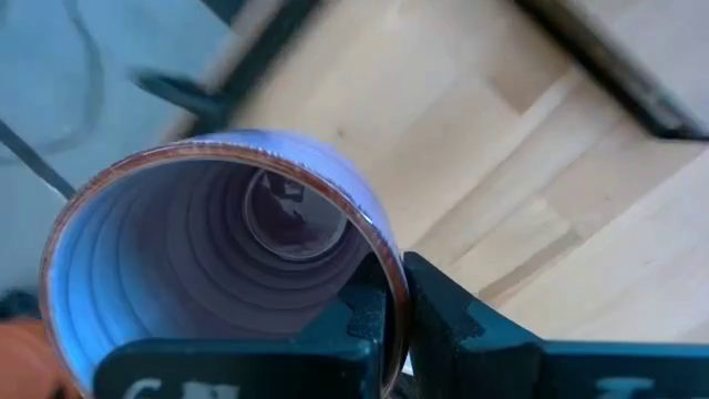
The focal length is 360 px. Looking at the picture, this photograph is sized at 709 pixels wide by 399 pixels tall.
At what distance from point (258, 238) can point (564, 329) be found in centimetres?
22.4

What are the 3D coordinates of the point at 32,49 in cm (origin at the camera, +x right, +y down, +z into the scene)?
(-23.4, -11.1, 25.6)

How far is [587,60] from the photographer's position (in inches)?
8.22

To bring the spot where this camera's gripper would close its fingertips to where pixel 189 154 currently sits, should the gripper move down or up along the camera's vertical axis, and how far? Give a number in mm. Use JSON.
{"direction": "up", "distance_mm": 29}

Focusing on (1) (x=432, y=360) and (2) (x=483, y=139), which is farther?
(2) (x=483, y=139)

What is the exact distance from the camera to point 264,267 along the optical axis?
14.0 centimetres

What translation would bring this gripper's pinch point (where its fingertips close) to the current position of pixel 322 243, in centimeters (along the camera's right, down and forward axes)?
(-2.4, -0.3, 3.4)

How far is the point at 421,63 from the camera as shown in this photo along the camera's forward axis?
0.223m

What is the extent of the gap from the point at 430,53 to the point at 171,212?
17.6 centimetres

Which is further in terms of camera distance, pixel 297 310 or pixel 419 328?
pixel 297 310

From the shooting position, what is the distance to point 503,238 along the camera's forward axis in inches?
9.45

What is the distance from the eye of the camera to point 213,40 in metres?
0.235

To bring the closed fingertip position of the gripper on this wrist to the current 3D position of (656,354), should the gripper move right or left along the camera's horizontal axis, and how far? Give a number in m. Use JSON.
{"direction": "right", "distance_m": 0.019}

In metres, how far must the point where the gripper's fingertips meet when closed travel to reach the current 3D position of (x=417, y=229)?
0.141

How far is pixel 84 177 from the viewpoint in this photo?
278 millimetres

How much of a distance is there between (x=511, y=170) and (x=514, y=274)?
72 millimetres

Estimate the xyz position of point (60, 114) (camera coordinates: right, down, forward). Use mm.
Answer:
(-223, -67, 266)

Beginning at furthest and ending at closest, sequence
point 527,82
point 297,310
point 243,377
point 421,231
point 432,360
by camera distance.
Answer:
point 421,231, point 527,82, point 297,310, point 432,360, point 243,377

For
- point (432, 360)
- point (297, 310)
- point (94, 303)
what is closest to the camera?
point (432, 360)

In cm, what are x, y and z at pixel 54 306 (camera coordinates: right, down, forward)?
(-7.6, 2.6, 8.9)

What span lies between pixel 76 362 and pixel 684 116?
0.989 feet

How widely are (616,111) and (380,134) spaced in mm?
142

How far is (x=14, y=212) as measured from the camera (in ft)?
0.951

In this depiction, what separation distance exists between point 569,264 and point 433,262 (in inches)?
3.51

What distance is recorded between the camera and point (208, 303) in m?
0.126

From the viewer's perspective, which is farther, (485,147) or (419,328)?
(485,147)

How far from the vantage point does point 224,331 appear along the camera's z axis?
0.402 feet
